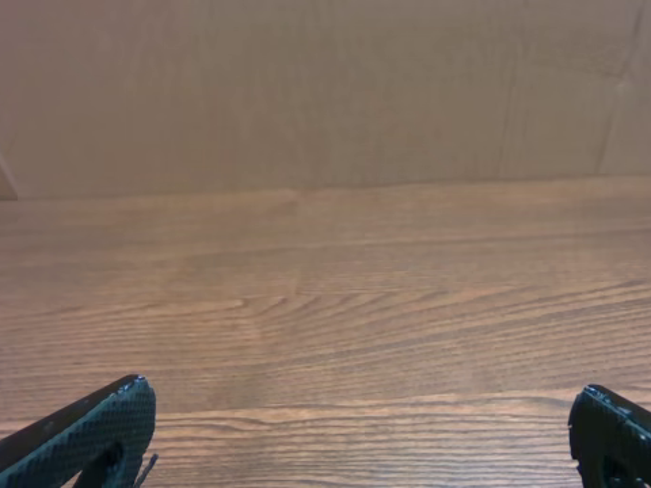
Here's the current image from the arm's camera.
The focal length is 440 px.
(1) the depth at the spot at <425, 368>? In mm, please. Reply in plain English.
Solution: The distance between the lens and the spot at <425, 368> is 314 mm.
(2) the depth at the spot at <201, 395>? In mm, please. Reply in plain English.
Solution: The distance between the lens and the spot at <201, 395> is 312 mm.
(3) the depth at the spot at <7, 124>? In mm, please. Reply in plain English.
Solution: The distance between the lens and the spot at <7, 124> is 583 mm.
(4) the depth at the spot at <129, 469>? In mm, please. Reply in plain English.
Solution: The distance between the lens and the spot at <129, 469> is 90 mm.
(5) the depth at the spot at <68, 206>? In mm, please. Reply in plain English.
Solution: The distance between the lens and the spot at <68, 206> is 612 mm.
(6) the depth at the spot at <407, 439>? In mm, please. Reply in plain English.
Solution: The distance between the lens and the spot at <407, 439> is 266 mm.
